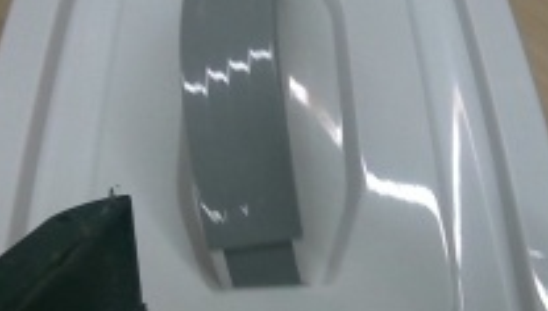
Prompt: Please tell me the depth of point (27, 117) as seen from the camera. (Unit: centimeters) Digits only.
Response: 18.4

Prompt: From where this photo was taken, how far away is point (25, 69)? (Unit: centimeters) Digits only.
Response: 19.3

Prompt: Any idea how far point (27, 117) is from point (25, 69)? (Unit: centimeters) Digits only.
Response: 1.8

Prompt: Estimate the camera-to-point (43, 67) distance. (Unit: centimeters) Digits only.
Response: 19.4

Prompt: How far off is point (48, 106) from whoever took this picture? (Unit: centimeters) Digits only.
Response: 19.6

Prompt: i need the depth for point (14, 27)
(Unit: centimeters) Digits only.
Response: 20.2

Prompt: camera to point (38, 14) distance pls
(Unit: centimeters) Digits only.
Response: 20.6

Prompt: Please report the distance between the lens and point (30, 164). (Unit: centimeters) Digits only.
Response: 18.1

